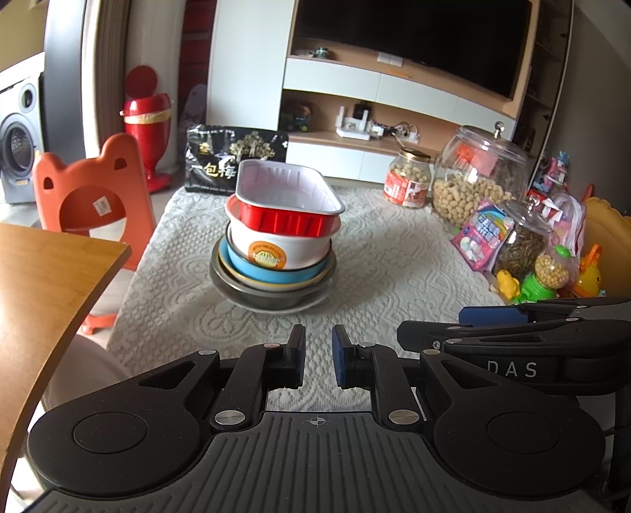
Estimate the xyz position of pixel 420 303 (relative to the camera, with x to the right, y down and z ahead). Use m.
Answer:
(0.173, 0.071, 0.464)

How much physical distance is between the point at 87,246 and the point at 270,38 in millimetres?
1634

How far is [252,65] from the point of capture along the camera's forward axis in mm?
1424

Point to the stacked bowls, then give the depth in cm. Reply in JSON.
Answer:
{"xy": [276, 245], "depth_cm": 32.1}

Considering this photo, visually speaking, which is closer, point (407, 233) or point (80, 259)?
point (80, 259)

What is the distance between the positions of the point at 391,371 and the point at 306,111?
198.1 cm

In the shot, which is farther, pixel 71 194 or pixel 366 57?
pixel 366 57

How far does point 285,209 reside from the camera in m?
0.286

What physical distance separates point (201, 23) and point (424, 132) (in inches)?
71.92

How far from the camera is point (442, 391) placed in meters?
0.070

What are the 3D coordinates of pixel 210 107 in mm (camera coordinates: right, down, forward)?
(-650, -940, 1557)

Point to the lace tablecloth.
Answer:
(394, 267)

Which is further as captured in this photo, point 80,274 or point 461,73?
point 461,73

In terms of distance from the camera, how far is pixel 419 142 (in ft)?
6.988

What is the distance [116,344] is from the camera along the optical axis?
0.305 metres

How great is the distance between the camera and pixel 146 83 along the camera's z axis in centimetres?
118.9

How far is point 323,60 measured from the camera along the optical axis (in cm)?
145.7

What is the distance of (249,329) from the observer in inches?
14.64

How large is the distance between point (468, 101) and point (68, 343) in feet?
7.401
